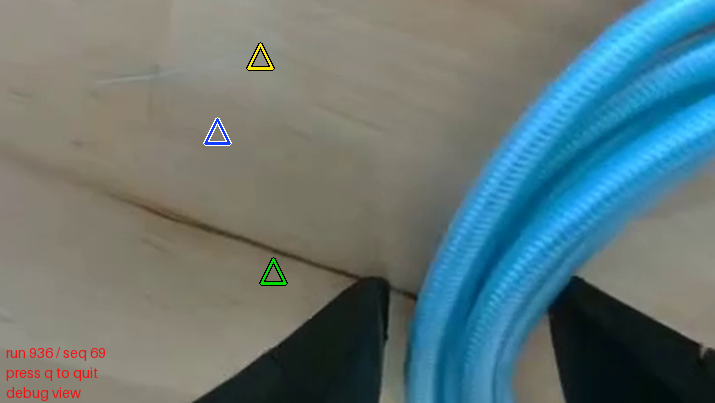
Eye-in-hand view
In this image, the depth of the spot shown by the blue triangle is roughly 0.096 m.
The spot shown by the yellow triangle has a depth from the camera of 0.083 m.
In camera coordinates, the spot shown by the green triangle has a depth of 0.100 m.
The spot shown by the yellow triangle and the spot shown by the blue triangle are 0.018 m apart.
